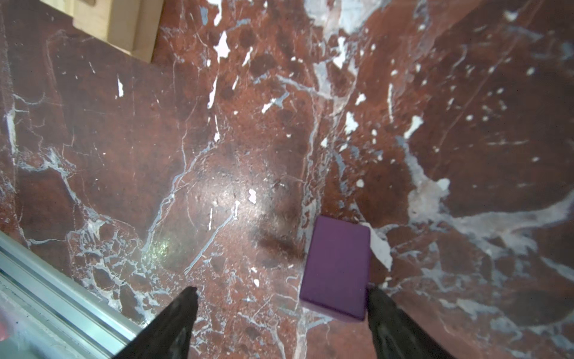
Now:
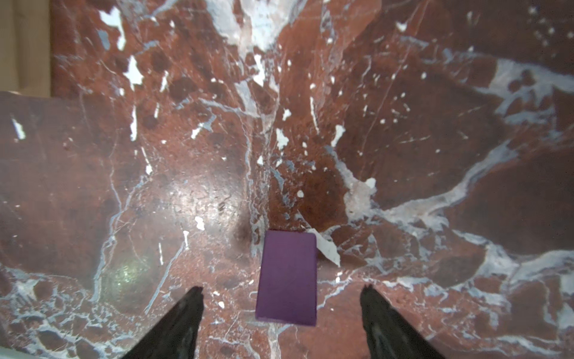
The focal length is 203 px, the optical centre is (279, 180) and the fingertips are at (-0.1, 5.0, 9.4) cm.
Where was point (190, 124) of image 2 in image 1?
[263, 98]
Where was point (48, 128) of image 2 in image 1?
[142, 89]
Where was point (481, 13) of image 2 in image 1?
out of view
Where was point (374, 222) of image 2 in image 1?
[440, 228]
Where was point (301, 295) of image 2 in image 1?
[347, 284]
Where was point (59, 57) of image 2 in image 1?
[164, 29]
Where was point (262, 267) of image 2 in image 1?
[309, 250]
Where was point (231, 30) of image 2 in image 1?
[320, 12]
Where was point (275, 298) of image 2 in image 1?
[319, 281]
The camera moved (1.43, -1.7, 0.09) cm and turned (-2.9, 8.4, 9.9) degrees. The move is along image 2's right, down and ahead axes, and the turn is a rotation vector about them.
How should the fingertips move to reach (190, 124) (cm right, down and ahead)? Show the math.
Same point in image 1: (263, 98)
Lens distortion: small, but non-square pixels can throw off triangulation
Estimated depth ≈ 10.8 cm
Right of the camera ≈ -4.7 cm
Down from the camera ≈ -2.8 cm
Offset = (right, down, depth) - fingertips = (-4.7, -2.8, 10.8) - (-0.1, 5.0, 9.4) = (-4.6, -7.8, 1.4) cm
Is that point where the fingertips would close? no
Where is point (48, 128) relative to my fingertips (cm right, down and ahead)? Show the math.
Same point in image 1: (142, 89)
Lens distortion: small, but non-square pixels can throw off triangulation
Estimated depth ≈ 11.7 cm
Right of the camera = (x - centre x) · depth / focal length = (48 - 279) · 11.7 / 203 = -13.3 cm
Down from the camera = (y - centre y) · depth / focal length = (128 - 180) · 11.7 / 203 = -3.0 cm
Offset = (right, down, depth) - fingertips = (-13.3, -3.0, 11.7) - (-0.1, 5.0, 9.4) = (-13.2, -8.0, 2.3) cm
Is that point where the fingertips would close? no
